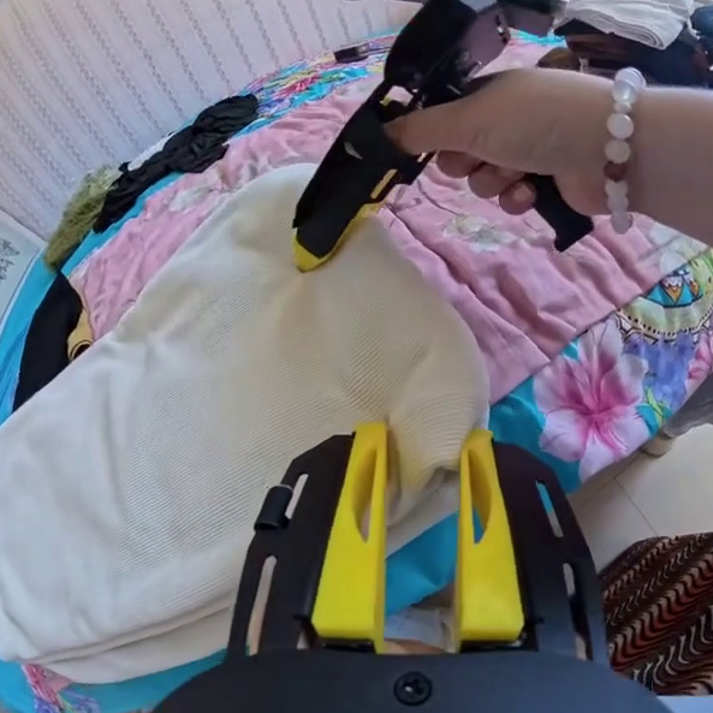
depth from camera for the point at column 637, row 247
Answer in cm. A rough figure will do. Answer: I'd say 22 centimetres.
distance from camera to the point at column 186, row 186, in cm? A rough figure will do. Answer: The depth is 61 centimetres.
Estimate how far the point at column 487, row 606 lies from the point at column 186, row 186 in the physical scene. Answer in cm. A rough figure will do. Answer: Around 78 centimetres.
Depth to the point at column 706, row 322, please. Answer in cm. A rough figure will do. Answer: Depth: 22 centimetres.
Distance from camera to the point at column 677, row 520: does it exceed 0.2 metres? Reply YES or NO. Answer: YES.
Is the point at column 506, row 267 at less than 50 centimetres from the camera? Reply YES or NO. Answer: YES.
